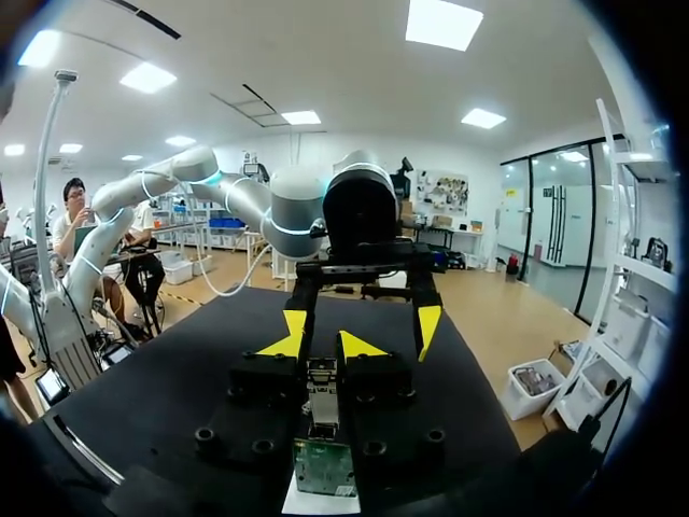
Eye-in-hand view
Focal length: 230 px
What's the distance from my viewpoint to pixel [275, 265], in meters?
2.946 meters
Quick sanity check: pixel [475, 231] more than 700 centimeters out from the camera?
no
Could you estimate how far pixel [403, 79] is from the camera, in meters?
1.950 meters
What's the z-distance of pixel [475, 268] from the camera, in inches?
141.1 inches
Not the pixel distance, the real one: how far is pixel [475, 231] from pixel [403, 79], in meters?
3.031 meters
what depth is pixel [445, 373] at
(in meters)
0.335 meters
